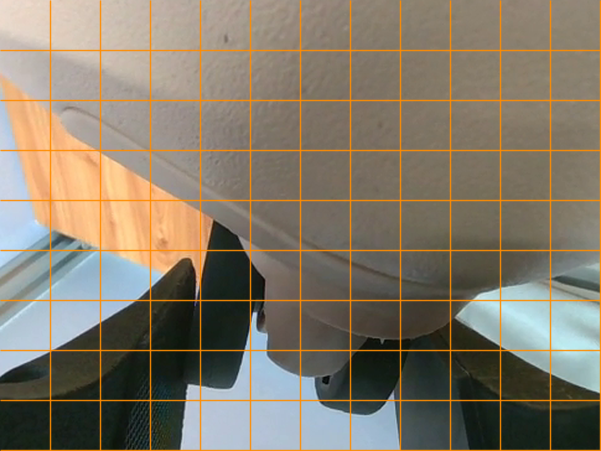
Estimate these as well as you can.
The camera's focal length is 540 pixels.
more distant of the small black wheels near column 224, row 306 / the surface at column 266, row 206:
the small black wheels near column 224, row 306
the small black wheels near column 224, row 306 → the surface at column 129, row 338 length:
2.4 centimeters
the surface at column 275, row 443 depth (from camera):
41.6 centimeters
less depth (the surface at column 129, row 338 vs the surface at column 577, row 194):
the surface at column 577, row 194
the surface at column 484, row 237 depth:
6.5 centimeters
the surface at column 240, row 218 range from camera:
7.3 centimeters
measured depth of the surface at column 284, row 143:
6.1 centimeters
